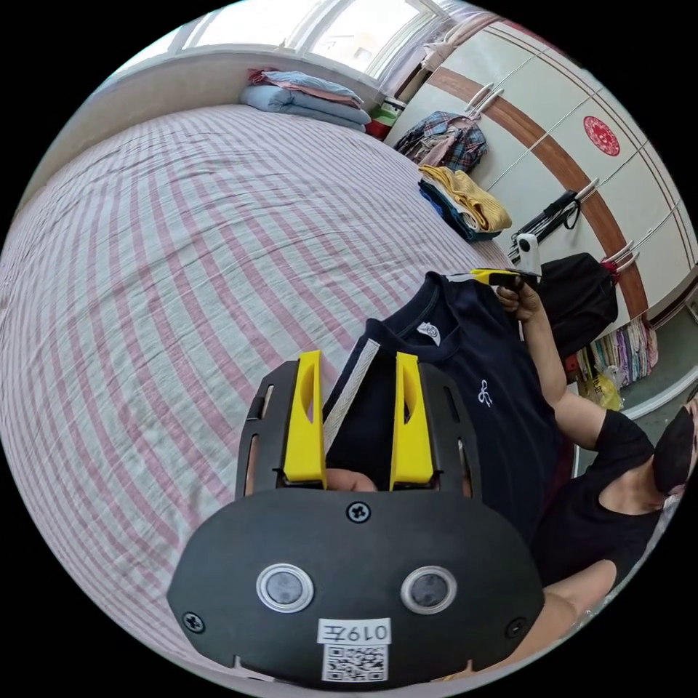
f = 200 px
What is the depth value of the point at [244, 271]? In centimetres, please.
I'd say 17.1 cm.
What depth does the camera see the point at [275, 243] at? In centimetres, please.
19.5 cm from the camera.
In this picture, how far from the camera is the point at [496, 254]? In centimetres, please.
It's 59.1 cm away.
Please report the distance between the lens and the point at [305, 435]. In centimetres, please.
Depth: 7.5 cm.
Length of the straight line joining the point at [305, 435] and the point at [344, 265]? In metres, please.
About 0.201 m apart.
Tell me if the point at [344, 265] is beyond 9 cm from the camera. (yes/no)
Yes.
